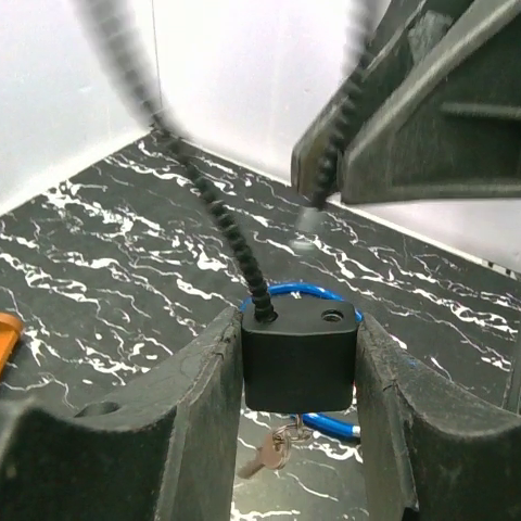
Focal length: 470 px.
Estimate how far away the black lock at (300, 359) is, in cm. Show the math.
True size ≈ 3.3 cm
Endpoints: (300, 299), (300, 413)
Apparent size = 413 − 299 = 114 px
Distance from the camera = focal length × true size ÷ apparent size = 470 × 3.3 ÷ 114 = 13.6 cm
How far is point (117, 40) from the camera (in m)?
0.718
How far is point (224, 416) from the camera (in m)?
0.101
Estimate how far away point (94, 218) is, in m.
0.678
